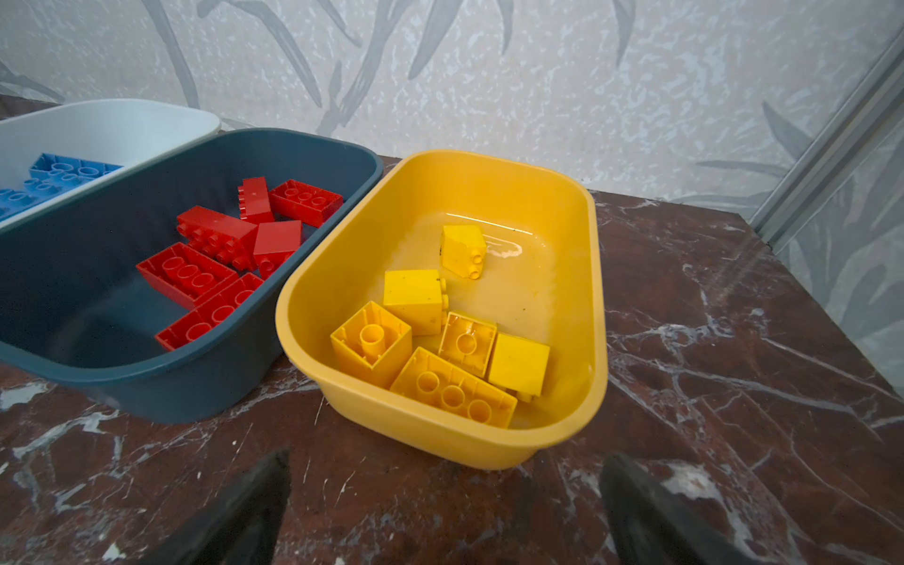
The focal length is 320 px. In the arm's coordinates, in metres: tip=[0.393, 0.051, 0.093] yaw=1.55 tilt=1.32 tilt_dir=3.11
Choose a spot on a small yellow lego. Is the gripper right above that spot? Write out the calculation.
Small yellow lego: at (463, 246)
Where the gripper would land: (429, 543)
Gap right in the picture ≈ 0.018 m
Gap up in the picture ≈ 0.172 m
Picture right, in the arm's axes = (cos(yaw), sin(yaw)) = (cos(1.55), sin(1.55)) = (0.021, 1.000)
Picture up, in the arm's axes = (-sin(yaw), cos(yaw)) = (-1.000, 0.021)
Move = gap right × picture right + gap up × picture up = 0.018 × (0.021, 1.000) + 0.172 × (-1.000, 0.021) = (-0.172, 0.022) m
Target = tip + move = (0.393, 0.051) + (-0.172, 0.022) = (0.221, 0.073) m
Length of the move = √((-0.172)² + 0.022²) = 0.173 m
Lined up (within 0.02 m)? 0.173 ≥ 0.02, so no
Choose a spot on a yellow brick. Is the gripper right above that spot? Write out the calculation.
Yellow brick: at (372, 342)
Where the gripper would land: (429, 543)
Gap right in the picture ≈ -0.038 m
Gap up in the picture ≈ 0.079 m
Picture right, in the arm's axes = (cos(yaw), sin(yaw)) = (cos(1.55), sin(1.55)) = (0.021, 1.000)
Picture up, in the arm's axes = (-sin(yaw), cos(yaw)) = (-1.000, 0.021)
Move = gap right × picture right + gap up × picture up = -0.038 × (0.021, 1.000) + 0.079 × (-1.000, 0.021) = (-0.080, -0.036) m
Target = tip + move = (0.393, 0.051) + (-0.080, -0.036) = (0.313, 0.015) m
Length of the move = √((-0.080)² + (-0.036)²) = 0.088 m
Lined up (within 0.02 m)? 0.088 ≥ 0.02, so no
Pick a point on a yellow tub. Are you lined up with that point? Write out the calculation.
Yellow tub: at (538, 287)
Where the gripper would land: (429, 543)
Gap right in the picture ≈ 0.087 m
Gap up in the picture ≈ 0.167 m
Picture right, in the arm's axes = (cos(yaw), sin(yaw)) = (cos(1.55), sin(1.55)) = (0.021, 1.000)
Picture up, in the arm's axes = (-sin(yaw), cos(yaw)) = (-1.000, 0.021)
Move = gap right × picture right + gap up × picture up = 0.087 × (0.021, 1.000) + 0.167 × (-1.000, 0.021) = (-0.165, 0.091) m
Target = tip + move = (0.393, 0.051) + (-0.165, 0.091) = (0.228, 0.142) m
Length of the move = √((-0.165)² + 0.091²) = 0.188 m
Lined up (within 0.02 m)? 0.188 ≥ 0.02, so no
